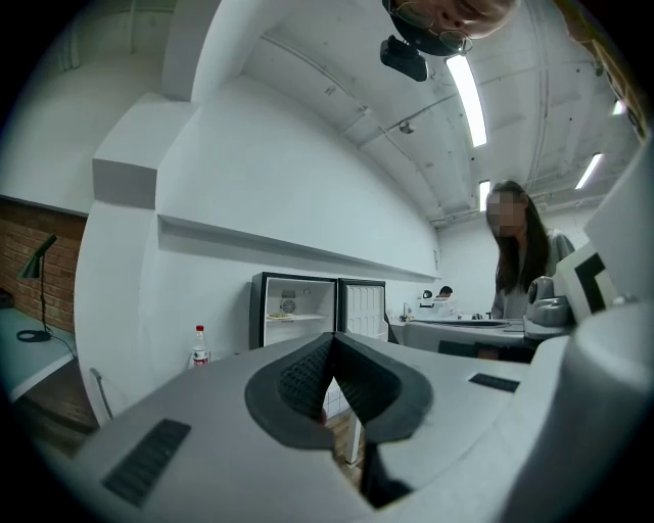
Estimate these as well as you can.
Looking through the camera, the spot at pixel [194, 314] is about 677 mm away.
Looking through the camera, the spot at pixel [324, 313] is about 880 mm away.
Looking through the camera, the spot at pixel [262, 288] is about 638 mm away.
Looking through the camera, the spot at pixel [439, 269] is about 3709 mm away.
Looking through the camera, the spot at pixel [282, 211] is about 978 mm away.
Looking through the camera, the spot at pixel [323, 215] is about 1214 mm away.
